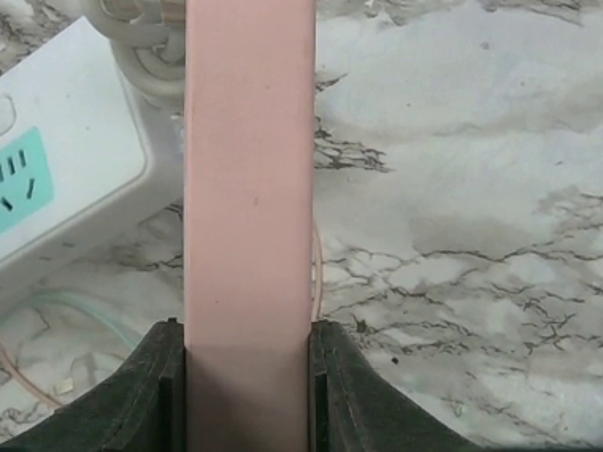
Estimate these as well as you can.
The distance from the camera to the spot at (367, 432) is 3.2 in.
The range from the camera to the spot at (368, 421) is 3.4 in.
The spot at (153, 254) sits 12.6 in from the camera.
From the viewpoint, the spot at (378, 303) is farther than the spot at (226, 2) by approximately 6.7 in.
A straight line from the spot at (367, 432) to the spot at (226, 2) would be 3.5 in long.
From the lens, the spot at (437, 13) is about 13.1 in away.
